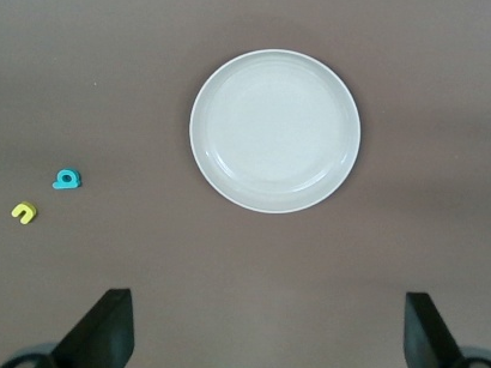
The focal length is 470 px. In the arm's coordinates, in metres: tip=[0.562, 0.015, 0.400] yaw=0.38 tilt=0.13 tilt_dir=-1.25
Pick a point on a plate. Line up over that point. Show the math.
Plate: at (274, 116)
Where the gripper would land: (293, 102)
Error right in the image ≈ -0.022 m
Error up in the image ≈ -0.017 m
Image right, in the arm's axes = (cos(yaw), sin(yaw)) = (cos(0.38), sin(0.38)) = (0.929, 0.371)
Image up, in the arm's axes = (-sin(yaw), cos(yaw)) = (-0.371, 0.929)
Move = error right × image right + error up × image up = -0.022 × (0.929, 0.371) + (-0.017) × (-0.371, 0.929) = (-0.014, -0.024) m
Goal = tip + move = (0.562, 0.015) + (-0.014, -0.024) = (0.548, -0.009) m
Length of the move = √((-0.014)² + (-0.024)²) = 0.028 m
Lined up before moving (within 0.02 m)? 0.028 ≥ 0.02, so no
